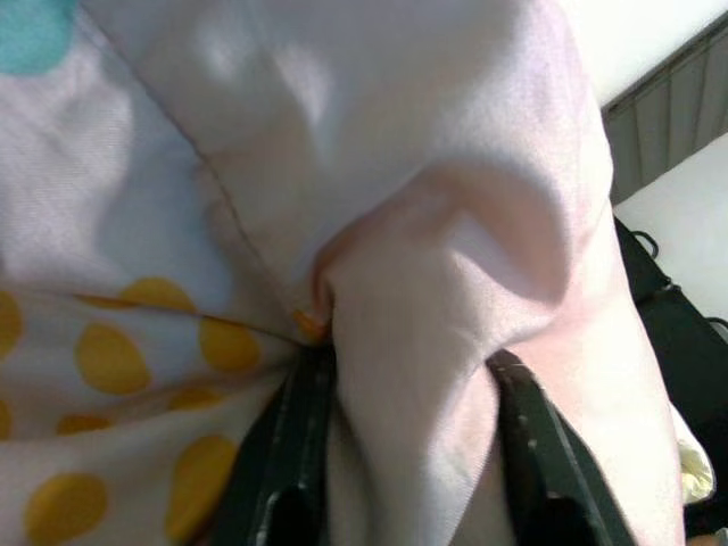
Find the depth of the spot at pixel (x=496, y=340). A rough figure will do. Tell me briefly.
The spot at pixel (x=496, y=340) lies at roughly 7 centimeters from the camera.
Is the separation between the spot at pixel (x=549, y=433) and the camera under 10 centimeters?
Yep
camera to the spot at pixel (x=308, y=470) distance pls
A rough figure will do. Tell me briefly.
Looking through the camera, the spot at pixel (x=308, y=470) is about 7 centimeters away.
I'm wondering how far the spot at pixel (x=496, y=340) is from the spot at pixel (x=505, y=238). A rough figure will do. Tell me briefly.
The distance from the spot at pixel (x=505, y=238) to the spot at pixel (x=496, y=340) is 2 centimeters.
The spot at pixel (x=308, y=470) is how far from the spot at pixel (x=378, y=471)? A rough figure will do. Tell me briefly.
Straight-line distance, the spot at pixel (x=378, y=471) to the spot at pixel (x=308, y=470): 1 centimeter.
